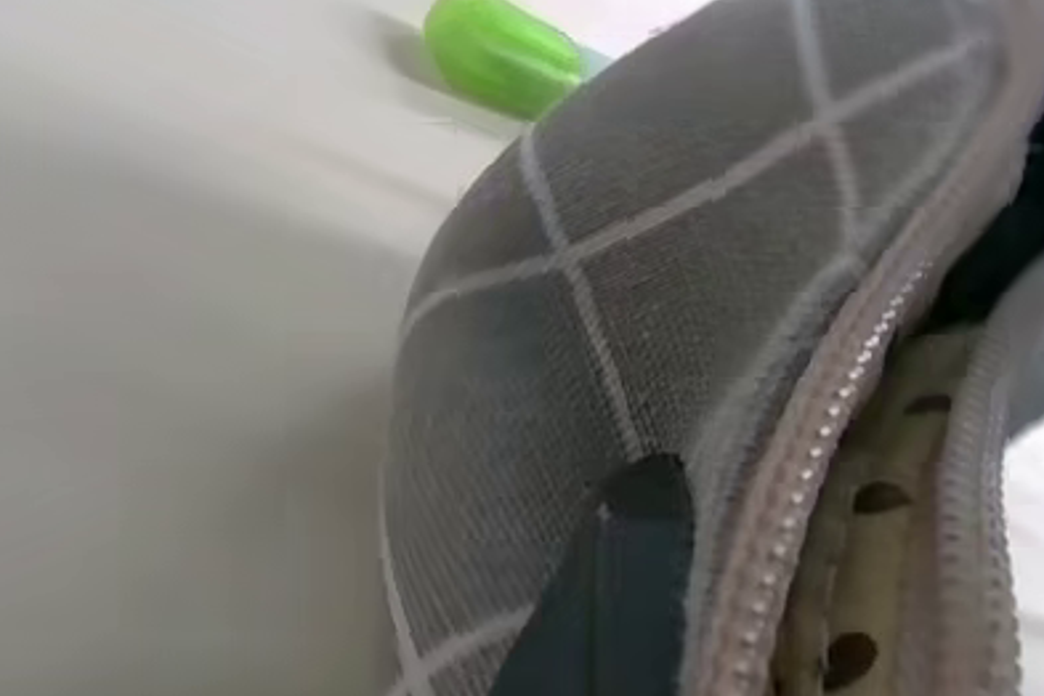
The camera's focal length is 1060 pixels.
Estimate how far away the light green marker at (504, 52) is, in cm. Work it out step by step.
Real span ≈ 2.7 cm
Edges: (476, 101), (529, 12)
Span in the image = √((529 - 476)² + (101 - 12)²) = 104 px
Distance from the camera = focal length × real span / span in the image = 1060 × 2.7 / 104 = 27.5 cm
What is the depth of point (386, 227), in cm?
20.6
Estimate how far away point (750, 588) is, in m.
0.06
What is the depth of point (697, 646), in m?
0.06
